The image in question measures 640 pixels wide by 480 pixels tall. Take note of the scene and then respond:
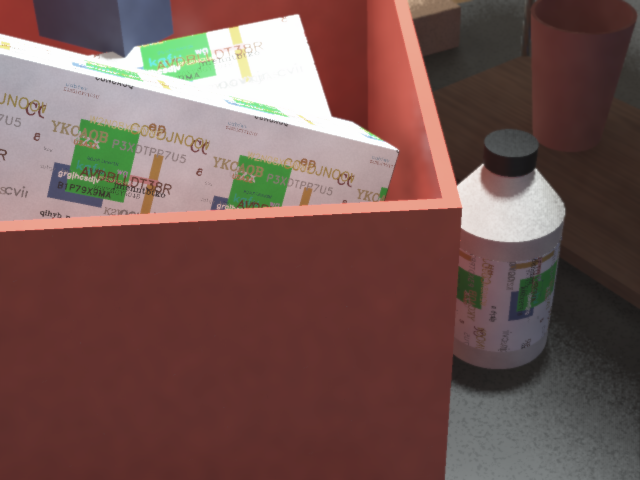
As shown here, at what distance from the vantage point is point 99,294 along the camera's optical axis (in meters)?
0.375

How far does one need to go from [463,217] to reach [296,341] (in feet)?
0.610

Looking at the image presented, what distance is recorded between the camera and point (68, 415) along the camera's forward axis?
415 mm

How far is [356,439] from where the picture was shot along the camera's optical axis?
1.416 ft

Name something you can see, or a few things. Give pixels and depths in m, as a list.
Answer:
- cup (576, 68): 0.715 m

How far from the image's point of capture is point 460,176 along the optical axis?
0.747 m

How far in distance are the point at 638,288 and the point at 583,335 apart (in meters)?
0.054

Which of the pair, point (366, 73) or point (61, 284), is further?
point (366, 73)

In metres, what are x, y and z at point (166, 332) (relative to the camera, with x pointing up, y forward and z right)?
(-0.038, 0.388, -0.063)

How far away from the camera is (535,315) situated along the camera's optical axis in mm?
573

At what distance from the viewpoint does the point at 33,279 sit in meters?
0.369

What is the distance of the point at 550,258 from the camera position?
21.75 inches

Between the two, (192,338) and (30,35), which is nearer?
(192,338)

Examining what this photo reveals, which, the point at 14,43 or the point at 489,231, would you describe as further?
the point at 489,231

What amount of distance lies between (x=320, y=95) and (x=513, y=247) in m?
0.155

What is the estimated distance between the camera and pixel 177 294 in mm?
376

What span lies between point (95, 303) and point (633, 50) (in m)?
0.712

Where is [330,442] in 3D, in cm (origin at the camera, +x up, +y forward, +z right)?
(-9.2, 43.2, 0.5)
